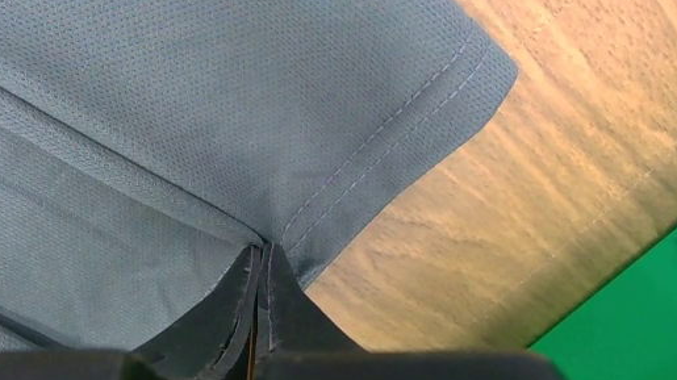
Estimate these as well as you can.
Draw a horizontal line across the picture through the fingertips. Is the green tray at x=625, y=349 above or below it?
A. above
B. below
B
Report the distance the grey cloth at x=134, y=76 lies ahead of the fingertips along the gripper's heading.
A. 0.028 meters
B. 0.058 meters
A
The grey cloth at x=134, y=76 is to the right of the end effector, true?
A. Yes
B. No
B
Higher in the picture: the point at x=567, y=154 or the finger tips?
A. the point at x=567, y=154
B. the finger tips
A
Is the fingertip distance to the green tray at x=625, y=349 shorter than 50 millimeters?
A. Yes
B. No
B
